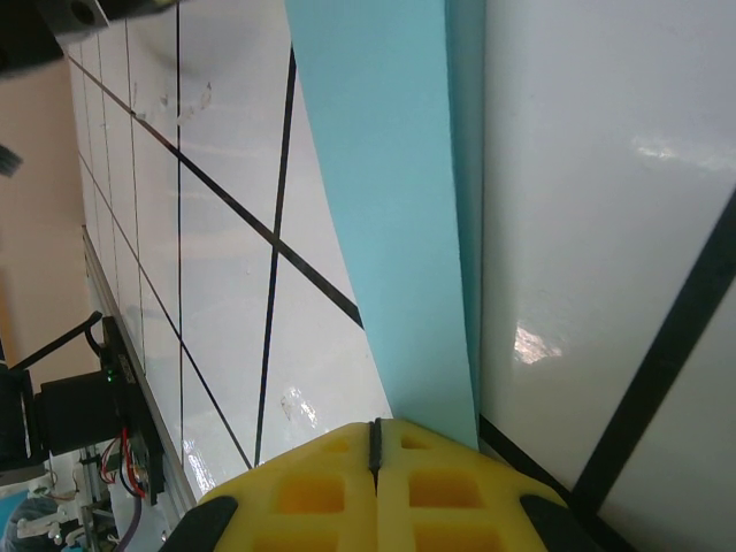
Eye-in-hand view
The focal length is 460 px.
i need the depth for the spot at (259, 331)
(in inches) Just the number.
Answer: 6.1
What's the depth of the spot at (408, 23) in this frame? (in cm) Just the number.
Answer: 7.2
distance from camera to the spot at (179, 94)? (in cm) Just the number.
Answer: 19.0
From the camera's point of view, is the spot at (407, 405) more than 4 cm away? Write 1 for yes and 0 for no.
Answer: 1
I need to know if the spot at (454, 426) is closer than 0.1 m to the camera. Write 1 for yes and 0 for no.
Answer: 1
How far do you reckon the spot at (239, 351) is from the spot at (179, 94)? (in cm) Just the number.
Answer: 11.0
